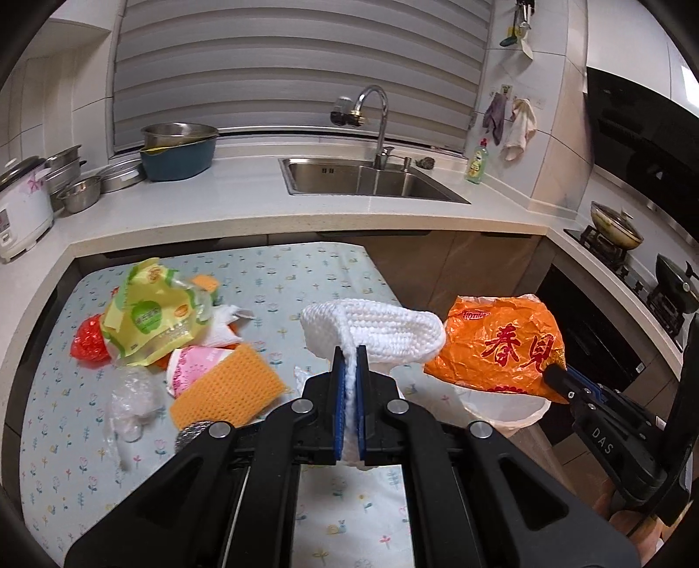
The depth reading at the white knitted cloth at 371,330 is 149 mm.
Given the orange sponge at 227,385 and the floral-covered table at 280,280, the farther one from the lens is the floral-covered table.
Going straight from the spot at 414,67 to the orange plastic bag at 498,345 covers 1222 mm.
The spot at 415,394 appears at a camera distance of 313 mm.
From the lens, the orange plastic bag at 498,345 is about 188 mm away.
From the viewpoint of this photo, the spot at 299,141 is 946 mm away.
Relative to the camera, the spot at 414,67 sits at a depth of 874 mm.
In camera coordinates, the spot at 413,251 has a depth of 709 mm.
